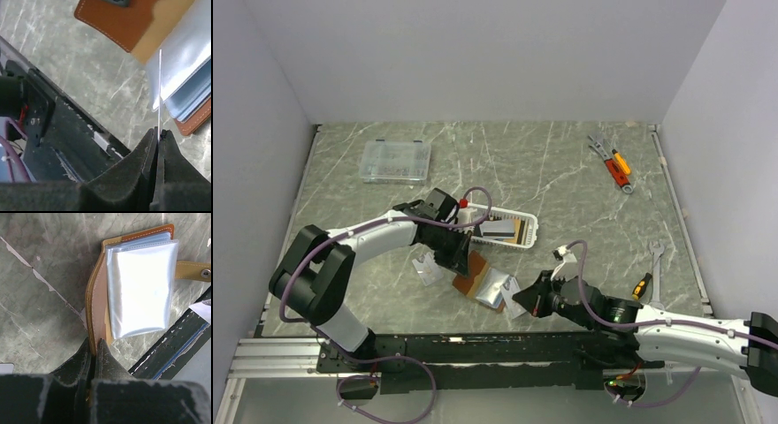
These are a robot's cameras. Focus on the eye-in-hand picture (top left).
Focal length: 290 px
Input: which one is more distant the spot at (15, 66) or the spot at (121, 90)
Output: The spot at (15, 66)
Input: please estimate depth for the spot at (5, 163)
(in cm)
Output: About 54.1 centimeters
Input: Depth ordering question: the spot at (110, 61) in front of the spot at (155, 7) relative to the camera?
Output: No
Input: If I'm looking through this camera, how far away is the spot at (83, 38), in cm?
Output: About 36.7 centimeters
